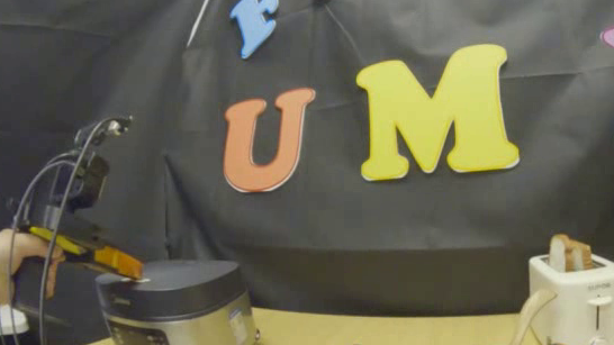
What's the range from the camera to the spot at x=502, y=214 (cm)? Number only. 64.4
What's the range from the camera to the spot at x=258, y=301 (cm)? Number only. 98.5
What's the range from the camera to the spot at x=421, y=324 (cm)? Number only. 68.2
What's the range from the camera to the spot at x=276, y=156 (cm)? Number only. 99.6
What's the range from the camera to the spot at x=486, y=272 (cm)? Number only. 65.4
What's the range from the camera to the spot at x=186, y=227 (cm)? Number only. 116.1
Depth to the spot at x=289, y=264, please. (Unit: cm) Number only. 92.1
